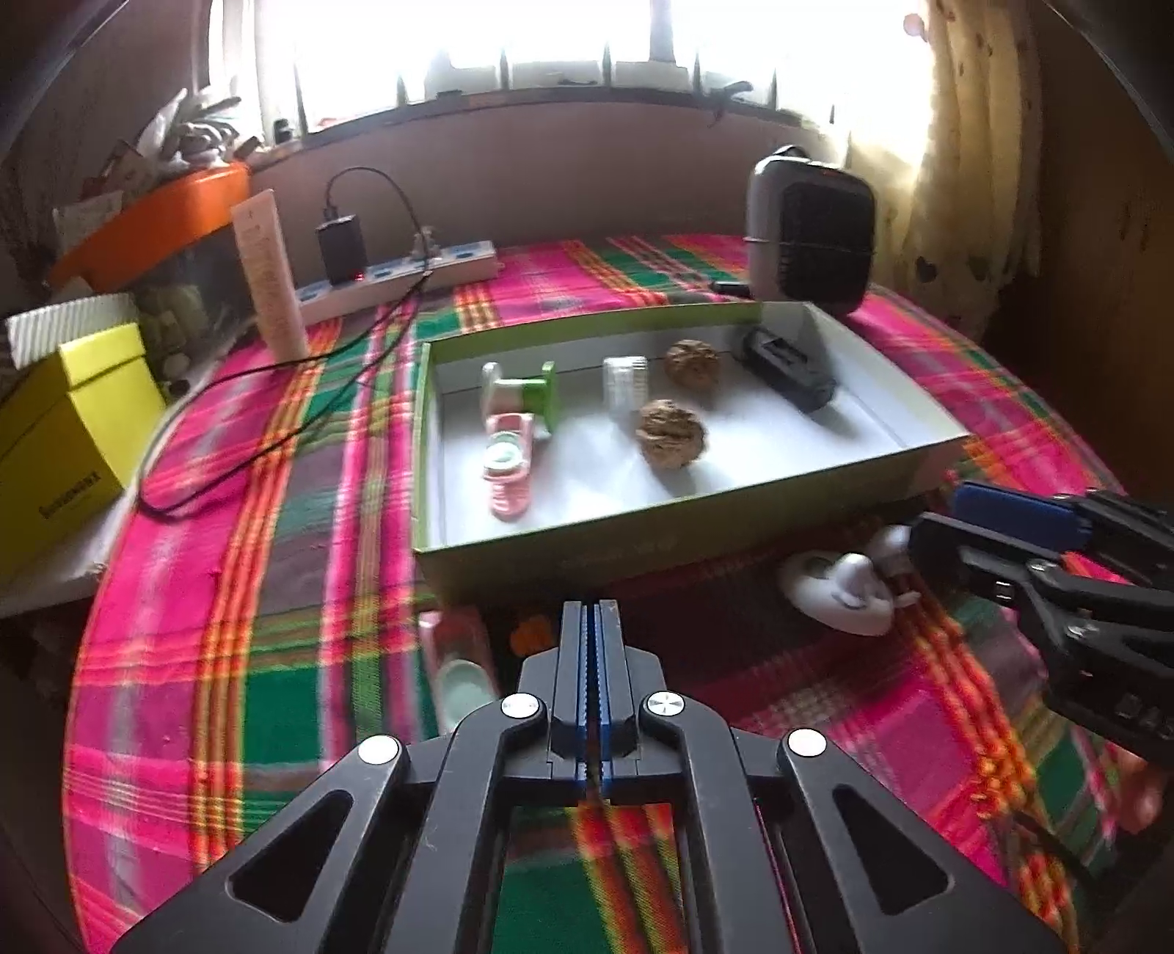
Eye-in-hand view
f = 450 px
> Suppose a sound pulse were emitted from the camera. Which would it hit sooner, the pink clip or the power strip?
the pink clip
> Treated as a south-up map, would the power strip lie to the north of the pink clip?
no
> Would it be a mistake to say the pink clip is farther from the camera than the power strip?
yes
